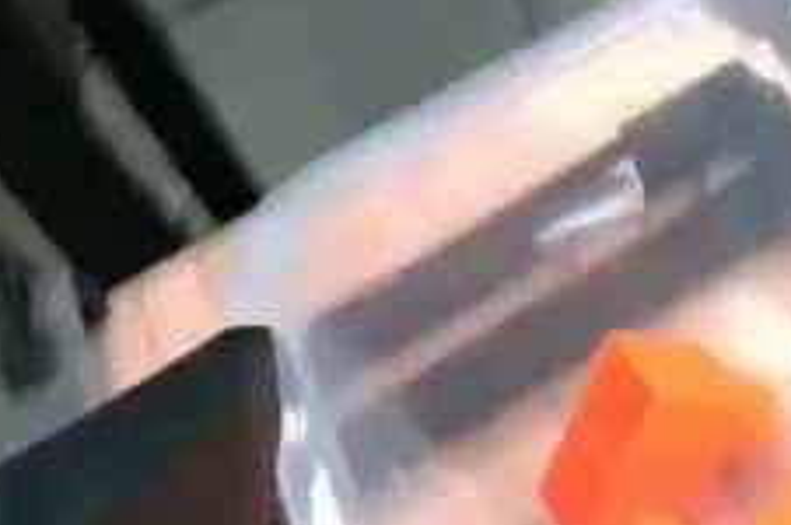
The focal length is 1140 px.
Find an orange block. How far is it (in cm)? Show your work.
Location: (673, 418)
Edge pixels: (547, 505), (721, 364)
Apparent span = sqrt((721 - 547)**2 + (505 - 364)**2) = 224 px
Physical span ~ 7.1 cm
Depth = focal length * physical span / apparent span = 1140 * 7.1 / 224 = 36.1 cm
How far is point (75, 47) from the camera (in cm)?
78.0
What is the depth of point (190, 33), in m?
2.672
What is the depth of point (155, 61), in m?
1.108
